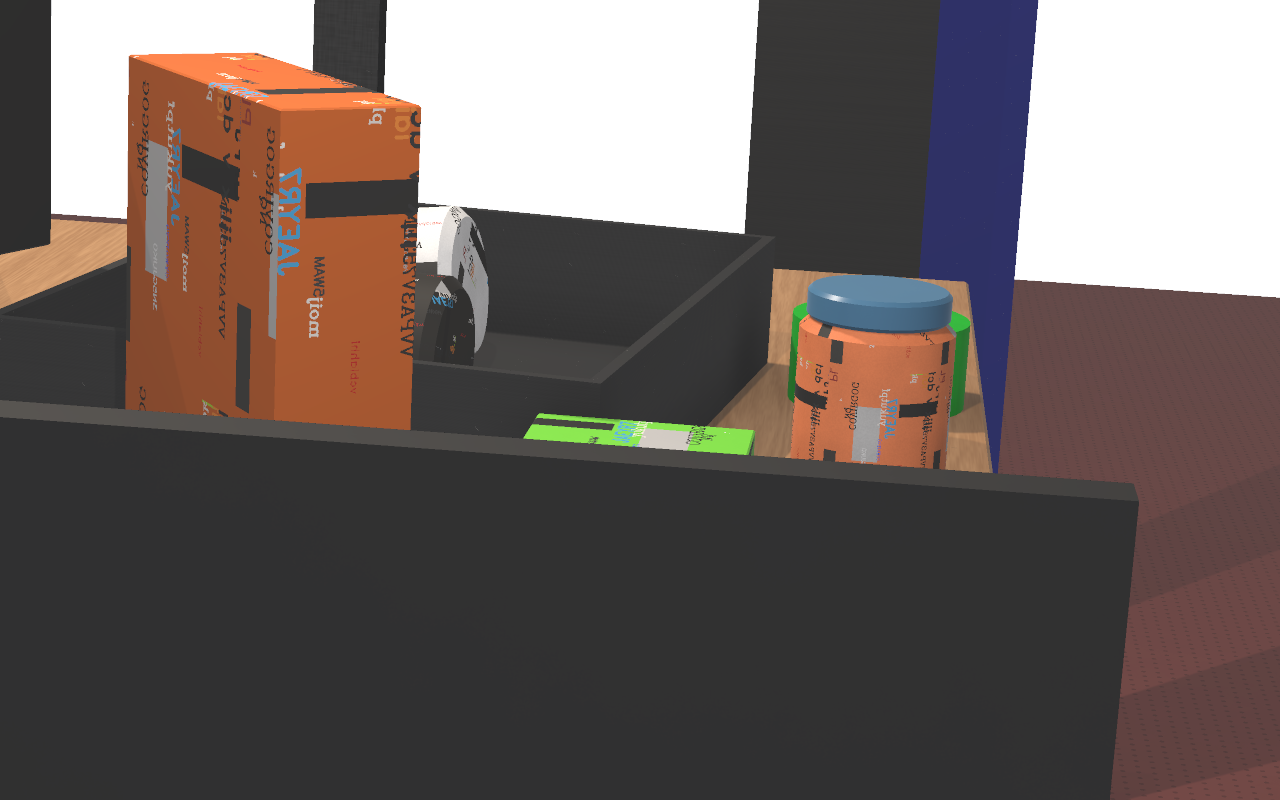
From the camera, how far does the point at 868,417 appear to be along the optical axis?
52.45 inches

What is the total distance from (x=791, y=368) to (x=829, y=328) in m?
0.209

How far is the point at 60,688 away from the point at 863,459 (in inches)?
22.15

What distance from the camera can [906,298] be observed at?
1.335 meters

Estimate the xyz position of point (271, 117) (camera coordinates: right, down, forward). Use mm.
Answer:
(-143, -110, 1086)

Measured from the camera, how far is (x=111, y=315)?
1435 mm

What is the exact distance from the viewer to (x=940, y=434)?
4.436 ft

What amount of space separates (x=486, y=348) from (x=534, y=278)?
60 millimetres

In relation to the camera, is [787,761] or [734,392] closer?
[787,761]

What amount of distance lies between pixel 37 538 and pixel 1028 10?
2.532 meters

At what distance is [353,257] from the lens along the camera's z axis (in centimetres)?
110.8

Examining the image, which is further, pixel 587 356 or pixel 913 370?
pixel 587 356

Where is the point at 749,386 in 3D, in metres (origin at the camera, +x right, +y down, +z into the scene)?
(0.062, -0.008, 1.575)

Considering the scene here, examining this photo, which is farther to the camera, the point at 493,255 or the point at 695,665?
the point at 493,255

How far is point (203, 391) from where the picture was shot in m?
1.169

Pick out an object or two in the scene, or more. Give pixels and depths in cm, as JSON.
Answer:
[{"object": "box", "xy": [269, 242], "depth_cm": 109.7}]

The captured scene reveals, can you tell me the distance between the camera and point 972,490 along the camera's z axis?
81.6cm

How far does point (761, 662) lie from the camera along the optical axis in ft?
2.735
